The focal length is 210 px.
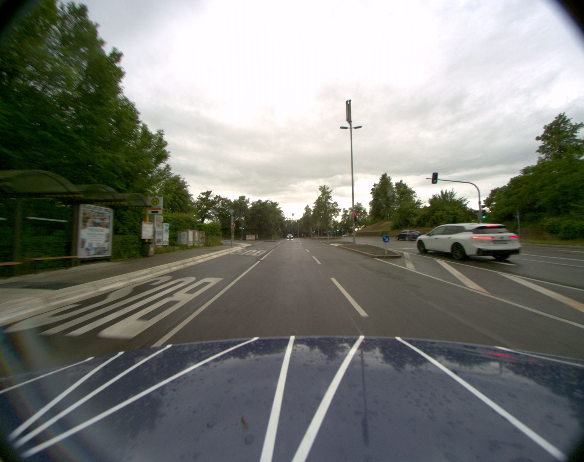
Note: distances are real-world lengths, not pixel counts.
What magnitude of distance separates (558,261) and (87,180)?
1917 centimetres

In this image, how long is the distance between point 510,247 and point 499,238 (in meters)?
0.57

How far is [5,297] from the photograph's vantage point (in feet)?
14.8

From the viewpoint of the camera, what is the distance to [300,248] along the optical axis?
2043cm

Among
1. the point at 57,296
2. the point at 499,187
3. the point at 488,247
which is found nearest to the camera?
the point at 57,296

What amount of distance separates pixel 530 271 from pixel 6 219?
17.5m

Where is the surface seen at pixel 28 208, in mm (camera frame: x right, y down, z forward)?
(-8889, -819, 6885)

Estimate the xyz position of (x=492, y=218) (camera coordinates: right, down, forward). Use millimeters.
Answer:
(25671, -1832, 26356)

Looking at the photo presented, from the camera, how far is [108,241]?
8.52 metres

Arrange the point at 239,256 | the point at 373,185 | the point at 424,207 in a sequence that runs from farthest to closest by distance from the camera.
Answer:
the point at 373,185
the point at 424,207
the point at 239,256

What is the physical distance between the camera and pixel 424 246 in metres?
11.9

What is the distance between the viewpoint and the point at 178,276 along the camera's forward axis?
775 cm

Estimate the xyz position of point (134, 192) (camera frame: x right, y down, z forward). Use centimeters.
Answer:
(-850, -216, 1101)

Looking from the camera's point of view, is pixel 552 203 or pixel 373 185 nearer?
pixel 552 203

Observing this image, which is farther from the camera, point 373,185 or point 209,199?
point 373,185

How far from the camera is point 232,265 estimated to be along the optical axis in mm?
10392

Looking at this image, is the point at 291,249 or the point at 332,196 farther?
the point at 332,196

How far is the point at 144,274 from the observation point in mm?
7121

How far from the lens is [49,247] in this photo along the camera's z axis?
6768 mm

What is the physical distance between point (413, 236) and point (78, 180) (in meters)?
29.2

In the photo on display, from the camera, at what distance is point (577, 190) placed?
15892 millimetres

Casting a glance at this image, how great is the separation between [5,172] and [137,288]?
19.0ft

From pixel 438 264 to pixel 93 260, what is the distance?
14.3 m
